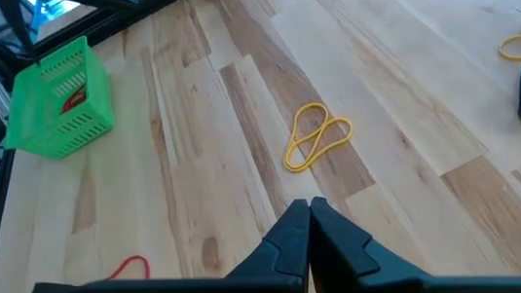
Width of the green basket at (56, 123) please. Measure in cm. About 13.9 cm
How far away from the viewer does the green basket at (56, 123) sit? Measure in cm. About 35.6 cm
